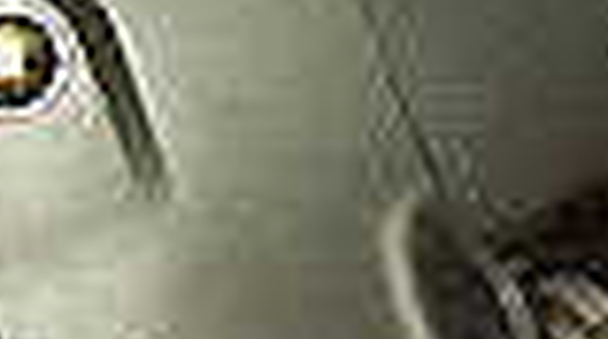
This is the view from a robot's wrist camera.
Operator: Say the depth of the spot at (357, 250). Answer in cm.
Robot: Roughly 34.7 cm
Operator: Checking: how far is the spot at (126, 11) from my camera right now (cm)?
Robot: Roughly 33.5 cm
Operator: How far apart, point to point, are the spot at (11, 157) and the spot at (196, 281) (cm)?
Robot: Roughly 10.5 cm
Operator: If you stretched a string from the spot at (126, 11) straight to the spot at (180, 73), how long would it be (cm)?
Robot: Roughly 4.1 cm
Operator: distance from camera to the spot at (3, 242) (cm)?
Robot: Roughly 31.4 cm
